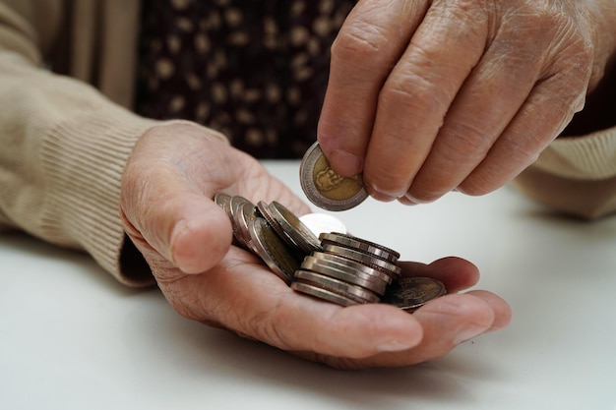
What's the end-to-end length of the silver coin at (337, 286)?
25 mm
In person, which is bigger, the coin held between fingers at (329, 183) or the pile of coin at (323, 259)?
the pile of coin
